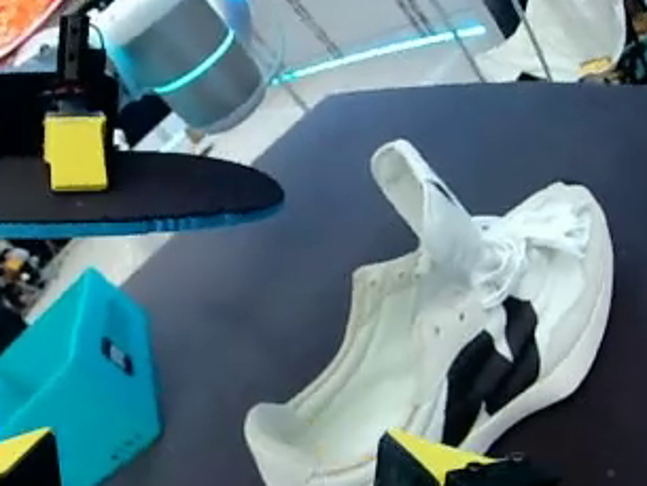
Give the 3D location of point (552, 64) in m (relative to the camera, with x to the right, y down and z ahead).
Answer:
(0.806, -0.593, 1.300)

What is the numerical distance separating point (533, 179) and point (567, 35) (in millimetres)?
1220

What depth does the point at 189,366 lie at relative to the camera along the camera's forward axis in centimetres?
53.6

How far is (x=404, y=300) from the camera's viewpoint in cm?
26.7

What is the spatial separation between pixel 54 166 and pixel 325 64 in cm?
530.3

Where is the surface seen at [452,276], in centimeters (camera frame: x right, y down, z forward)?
(6.5, 1.6, 21.7)

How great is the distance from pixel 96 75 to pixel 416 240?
343mm

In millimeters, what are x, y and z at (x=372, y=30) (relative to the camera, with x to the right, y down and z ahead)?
(562, -2056, 4055)

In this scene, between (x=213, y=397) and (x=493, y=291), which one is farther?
(x=213, y=397)

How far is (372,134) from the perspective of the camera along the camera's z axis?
2.425ft

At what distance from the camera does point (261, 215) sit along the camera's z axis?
16.5 centimetres

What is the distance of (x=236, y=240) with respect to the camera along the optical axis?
0.755m

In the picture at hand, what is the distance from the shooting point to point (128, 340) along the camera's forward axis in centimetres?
58.4

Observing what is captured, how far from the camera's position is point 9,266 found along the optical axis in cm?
581.3

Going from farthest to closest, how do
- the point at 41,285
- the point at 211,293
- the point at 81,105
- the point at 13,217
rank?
the point at 41,285
the point at 211,293
the point at 81,105
the point at 13,217

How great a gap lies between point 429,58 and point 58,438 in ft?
11.678

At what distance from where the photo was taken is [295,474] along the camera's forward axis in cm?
19.9

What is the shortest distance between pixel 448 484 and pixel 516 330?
179mm

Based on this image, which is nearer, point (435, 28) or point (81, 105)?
point (81, 105)

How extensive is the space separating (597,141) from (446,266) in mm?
304

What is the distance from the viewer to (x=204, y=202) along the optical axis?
0.157m

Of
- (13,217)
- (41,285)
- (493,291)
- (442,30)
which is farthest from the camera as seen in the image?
(41,285)

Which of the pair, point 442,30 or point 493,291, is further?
point 442,30
